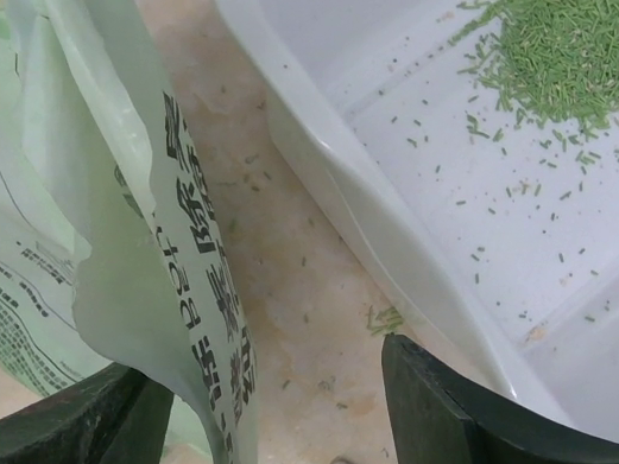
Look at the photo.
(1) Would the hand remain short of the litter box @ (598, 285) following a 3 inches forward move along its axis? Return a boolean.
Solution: True
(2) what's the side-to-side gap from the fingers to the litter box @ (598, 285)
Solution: It's 21.4 centimetres to the right.
